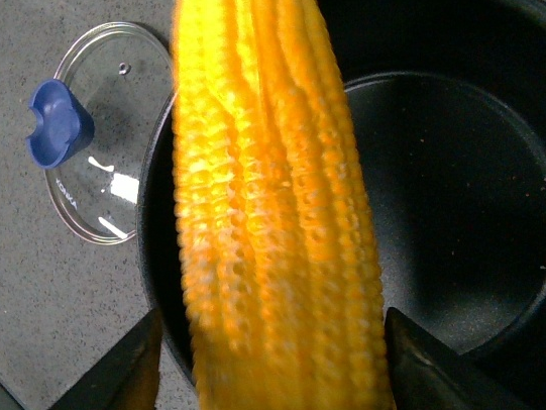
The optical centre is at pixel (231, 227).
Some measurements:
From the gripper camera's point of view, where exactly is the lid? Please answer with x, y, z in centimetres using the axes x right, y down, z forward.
(-8.9, -12.1, 30.8)
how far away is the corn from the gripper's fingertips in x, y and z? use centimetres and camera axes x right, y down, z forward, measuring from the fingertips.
(0.3, -1.0, -1.5)
